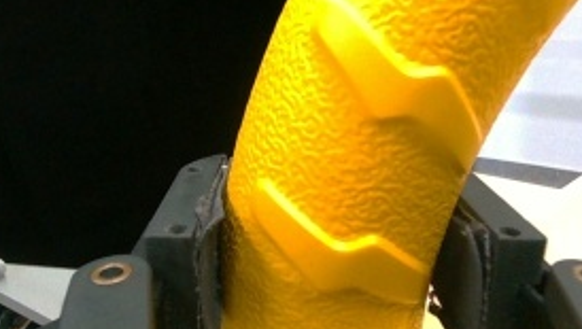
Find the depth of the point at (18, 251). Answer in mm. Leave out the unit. 1037
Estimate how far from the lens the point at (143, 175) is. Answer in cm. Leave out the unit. 119.6
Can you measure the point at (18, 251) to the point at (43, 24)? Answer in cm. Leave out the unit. 51.1
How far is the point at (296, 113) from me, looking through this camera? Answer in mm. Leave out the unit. 68
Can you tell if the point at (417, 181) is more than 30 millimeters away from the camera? Yes
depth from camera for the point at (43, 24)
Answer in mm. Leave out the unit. 969
